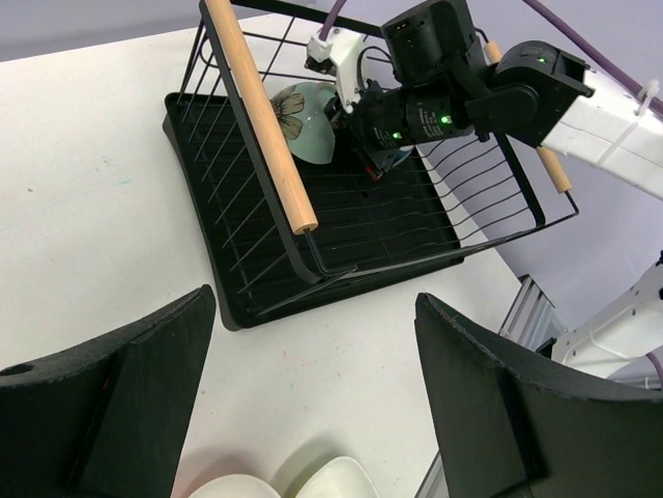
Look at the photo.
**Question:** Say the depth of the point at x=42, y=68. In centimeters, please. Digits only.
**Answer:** 46.1

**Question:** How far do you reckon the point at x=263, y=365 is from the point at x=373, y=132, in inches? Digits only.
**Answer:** 11.2

